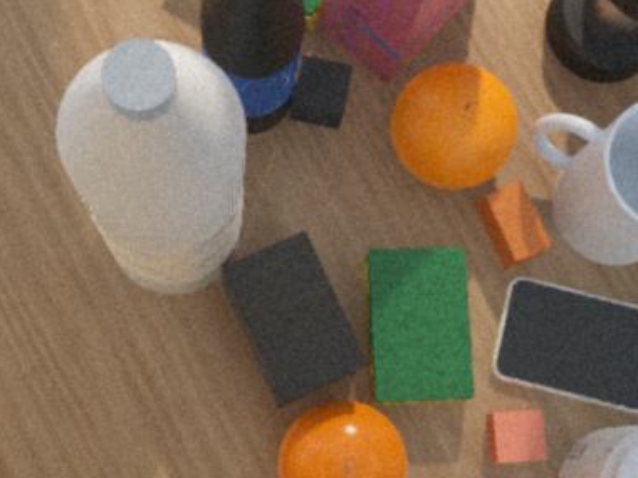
For this image, determine the depth of the block at [516, 436]. In m, please. Roughly is fine.

0.73 metres

For this image, determine the depth of the spot at pixel [486, 111]. In m, please. Roughly is fine.

0.71 metres

For this image, determine the depth of the spot at pixel [521, 450]. In m, please. Roughly is fine.

0.73 metres

For this image, determine the depth of the spot at pixel [586, 348]. In m, please. Roughly is fine.

0.76 metres

For this image, determine the depth of the spot at pixel [499, 326]. In m, please. Roughly is fine.

0.76 metres

